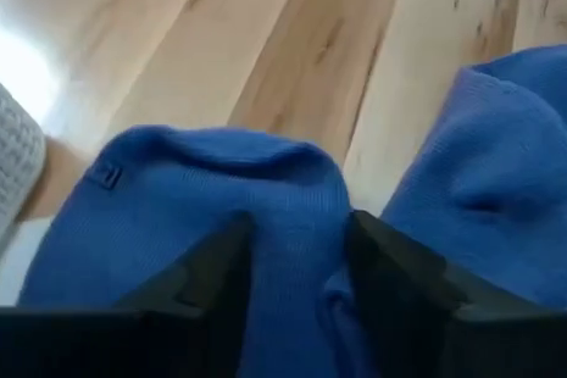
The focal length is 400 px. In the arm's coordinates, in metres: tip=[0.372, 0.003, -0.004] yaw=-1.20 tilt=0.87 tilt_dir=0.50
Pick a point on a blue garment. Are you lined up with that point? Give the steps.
Blue garment: at (295, 213)
Spot straight below the gripper: (304, 230)
Gap right in the picture ≈ -0.002 m
Gap up in the picture ≈ 0.001 m
Picture right, in the arm's axes = (cos(yaw), sin(yaw)) = (cos(-1.20), sin(-1.20)) = (0.362, -0.932)
Picture up, in the arm's axes = (-sin(yaw), cos(yaw)) = (0.932, 0.362)
Move = gap right × picture right + gap up × picture up = -0.002 × (0.362, -0.932) + 0.001 × (0.932, 0.362) = (0.000, 0.002) m
Target = tip + move = (0.372, 0.003) + (0.000, 0.002) = (0.372, 0.005) m
Distance to move = √(0.000² + 0.002²) = 0.002 m
Lined up (within 0.02 m)? 0.002 < 0.02, so yes
